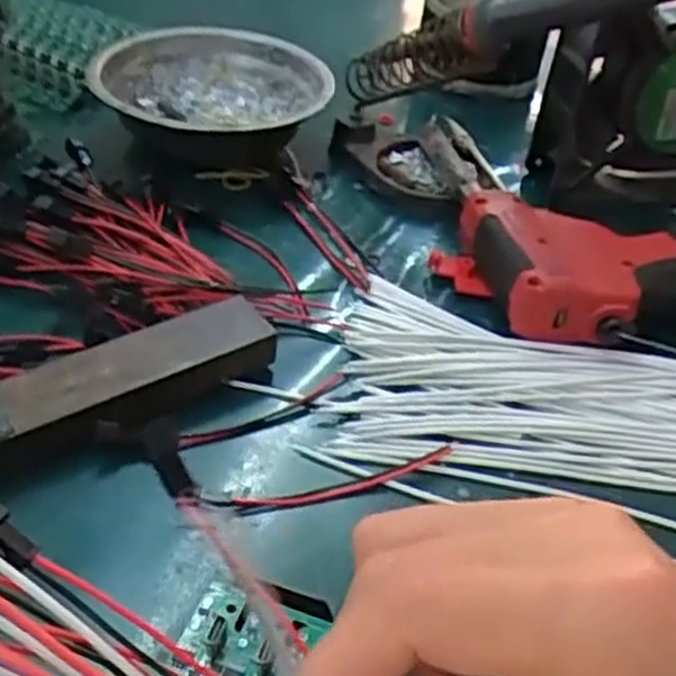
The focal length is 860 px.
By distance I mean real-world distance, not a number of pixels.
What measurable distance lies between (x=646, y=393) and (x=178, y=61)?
0.34 metres

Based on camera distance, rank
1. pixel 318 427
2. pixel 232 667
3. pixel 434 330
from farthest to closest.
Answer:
pixel 434 330 > pixel 318 427 > pixel 232 667

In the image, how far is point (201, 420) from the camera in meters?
0.32

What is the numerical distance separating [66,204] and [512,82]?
1.014 ft

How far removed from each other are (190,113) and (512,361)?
0.859 feet

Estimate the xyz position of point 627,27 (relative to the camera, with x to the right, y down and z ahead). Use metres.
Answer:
(0.128, -0.138, 0.393)

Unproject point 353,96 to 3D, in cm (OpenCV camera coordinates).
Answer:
(0.8, -13.3, 47.7)

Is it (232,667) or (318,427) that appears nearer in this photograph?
(232,667)

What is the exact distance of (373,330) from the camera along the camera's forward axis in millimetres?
361

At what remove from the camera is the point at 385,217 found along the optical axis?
1.477 feet

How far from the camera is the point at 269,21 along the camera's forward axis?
201.2 centimetres

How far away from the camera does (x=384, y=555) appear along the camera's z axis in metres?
0.18

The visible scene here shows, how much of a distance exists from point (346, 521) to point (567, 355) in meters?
0.13

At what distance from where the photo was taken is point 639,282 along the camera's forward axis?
0.37m

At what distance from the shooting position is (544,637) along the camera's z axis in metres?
0.15

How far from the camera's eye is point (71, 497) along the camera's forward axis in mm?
277

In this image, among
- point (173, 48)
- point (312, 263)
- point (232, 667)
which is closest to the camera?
point (232, 667)

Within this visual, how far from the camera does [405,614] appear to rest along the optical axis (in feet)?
0.51

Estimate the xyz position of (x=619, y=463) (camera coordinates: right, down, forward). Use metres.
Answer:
(0.103, 0.046, 0.318)

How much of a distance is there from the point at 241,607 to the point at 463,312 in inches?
7.45

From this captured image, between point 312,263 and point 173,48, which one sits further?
point 173,48

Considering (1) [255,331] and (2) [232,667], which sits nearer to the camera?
(2) [232,667]

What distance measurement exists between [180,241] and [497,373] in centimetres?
15.4
